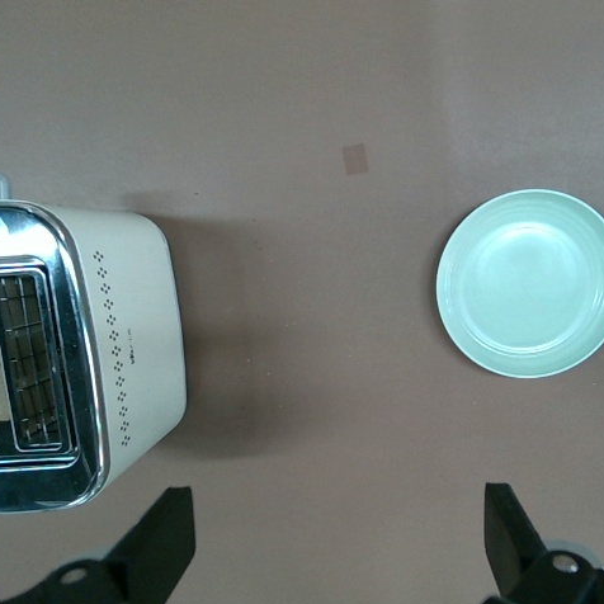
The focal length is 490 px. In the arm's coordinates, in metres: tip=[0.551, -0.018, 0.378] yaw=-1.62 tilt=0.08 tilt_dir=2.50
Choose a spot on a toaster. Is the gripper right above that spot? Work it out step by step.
Toaster: pixel (74, 371)
Where the gripper would land: (378, 313)
Offset right in the image ≈ -0.228 m
Offset up in the image ≈ -0.011 m
Image right, in the arm's axes = (cos(yaw), sin(yaw)) = (cos(-1.62), sin(-1.62)) = (-0.049, -0.999)
Image up, in the arm's axes = (-sin(yaw), cos(yaw)) = (0.999, -0.049)
Move = offset right × image right + offset up × image up = -0.228 × (-0.049, -0.999) + (-0.011) × (0.999, -0.049) = (0.000, 0.228) m
New position = tip + move = (0.551, -0.018) + (0.000, 0.228) = (0.551, 0.210) m
Distance to move = √(0.000² + 0.228²) = 0.228 m
Lined up (within 0.02 m)? 0.228 ≥ 0.02, so no
